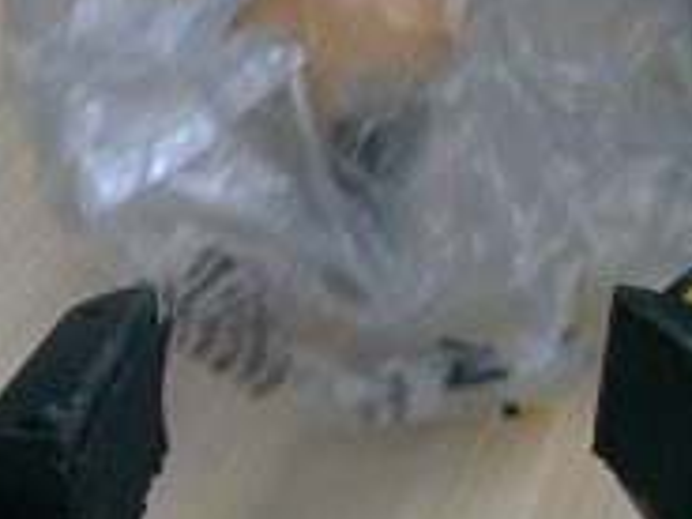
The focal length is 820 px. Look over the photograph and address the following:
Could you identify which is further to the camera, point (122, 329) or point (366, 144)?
point (366, 144)

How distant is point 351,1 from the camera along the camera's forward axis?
0.185 m

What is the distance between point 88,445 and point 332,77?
12.8 cm

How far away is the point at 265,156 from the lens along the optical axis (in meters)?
0.174

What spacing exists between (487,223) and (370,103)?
0.124 ft

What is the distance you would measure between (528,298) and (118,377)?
0.407ft

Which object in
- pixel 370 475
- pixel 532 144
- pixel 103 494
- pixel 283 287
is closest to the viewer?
pixel 103 494

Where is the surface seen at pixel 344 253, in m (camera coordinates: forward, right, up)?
(0.173, -0.001, 0.001)

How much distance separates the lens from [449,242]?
18.3cm

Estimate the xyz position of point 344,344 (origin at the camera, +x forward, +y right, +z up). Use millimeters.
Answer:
(175, -1, -18)

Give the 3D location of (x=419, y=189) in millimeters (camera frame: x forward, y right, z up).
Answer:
(185, 16, 15)

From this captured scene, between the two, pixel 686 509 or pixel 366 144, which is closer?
pixel 686 509

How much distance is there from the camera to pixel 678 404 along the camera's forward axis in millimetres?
87

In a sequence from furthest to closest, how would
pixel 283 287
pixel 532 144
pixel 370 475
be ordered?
1. pixel 370 475
2. pixel 532 144
3. pixel 283 287

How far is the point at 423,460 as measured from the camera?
0.856 feet

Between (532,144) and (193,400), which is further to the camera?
(193,400)

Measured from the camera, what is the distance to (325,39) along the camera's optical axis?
0.184 meters

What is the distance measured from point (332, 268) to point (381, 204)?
0.065 ft

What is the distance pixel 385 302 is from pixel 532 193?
0.149 feet

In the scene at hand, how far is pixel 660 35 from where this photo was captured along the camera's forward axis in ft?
1.060

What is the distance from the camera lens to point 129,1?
18.3cm

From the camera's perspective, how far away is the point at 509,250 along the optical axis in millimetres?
186

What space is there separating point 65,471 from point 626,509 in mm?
227
